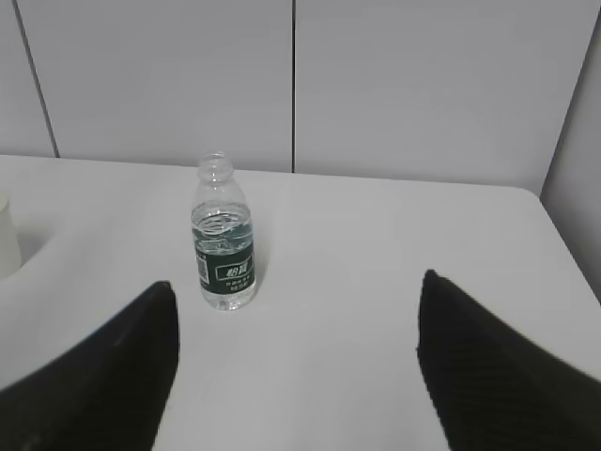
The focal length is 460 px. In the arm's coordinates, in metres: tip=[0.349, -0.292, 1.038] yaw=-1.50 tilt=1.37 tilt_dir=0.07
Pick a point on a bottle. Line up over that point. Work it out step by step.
Bottle: at (223, 236)
Where the gripper would land: below the image
Offset right in the image ≈ -0.063 m
Offset up in the image ≈ 0.267 m
Image right, in the arm's axes = (cos(yaw), sin(yaw)) = (cos(-1.50), sin(-1.50)) = (0.071, -0.997)
Image up, in the arm's axes = (-sin(yaw), cos(yaw)) = (0.997, 0.071)
Move = offset right · image right + offset up · image up = -0.063 · (0.071, -0.997) + 0.267 · (0.997, 0.071) = (0.262, 0.082) m
Goal = tip + move = (0.349, -0.292) + (0.262, 0.082) = (0.611, -0.210) m
Distance to move = √(0.262² + 0.082²) = 0.275 m
Lined up before the move (within 0.02 m)? 0.275 ≥ 0.02, so no
